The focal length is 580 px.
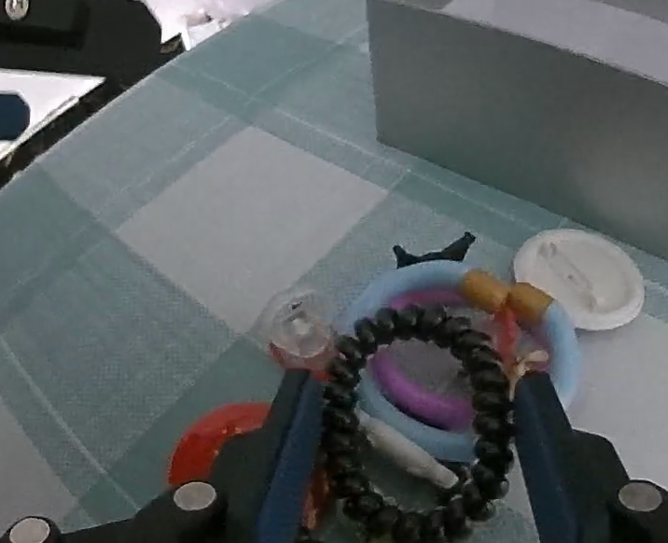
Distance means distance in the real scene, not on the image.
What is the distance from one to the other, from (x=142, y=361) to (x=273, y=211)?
0.072 meters

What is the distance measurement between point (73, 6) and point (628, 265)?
0.557 feet

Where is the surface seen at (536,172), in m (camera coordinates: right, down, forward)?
(0.068, -0.033, 0.182)

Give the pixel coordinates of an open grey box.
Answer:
(592, 112)

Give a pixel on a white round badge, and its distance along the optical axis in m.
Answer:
[583, 285], 0.167 m

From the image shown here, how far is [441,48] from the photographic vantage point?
173mm

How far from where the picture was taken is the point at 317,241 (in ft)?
0.641

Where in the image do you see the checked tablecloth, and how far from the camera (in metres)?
[219,205], 0.212 metres

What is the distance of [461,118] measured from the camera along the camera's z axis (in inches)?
7.41

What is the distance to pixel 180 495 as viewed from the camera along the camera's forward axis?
0.077 meters

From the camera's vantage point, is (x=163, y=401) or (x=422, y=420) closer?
(x=422, y=420)

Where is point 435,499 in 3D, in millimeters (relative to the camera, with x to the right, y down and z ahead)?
(23, 56, 131)

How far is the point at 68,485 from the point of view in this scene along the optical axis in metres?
0.148

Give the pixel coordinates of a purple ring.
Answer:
(406, 392)

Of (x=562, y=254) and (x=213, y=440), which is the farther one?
(x=562, y=254)

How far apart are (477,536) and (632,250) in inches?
4.24

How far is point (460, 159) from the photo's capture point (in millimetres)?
202

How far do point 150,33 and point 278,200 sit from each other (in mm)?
99

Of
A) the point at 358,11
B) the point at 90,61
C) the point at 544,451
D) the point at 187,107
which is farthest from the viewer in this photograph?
the point at 358,11

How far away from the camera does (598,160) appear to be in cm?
16.2

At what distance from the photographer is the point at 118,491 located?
0.146m

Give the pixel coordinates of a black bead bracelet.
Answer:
(480, 429)

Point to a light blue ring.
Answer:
[564, 345]
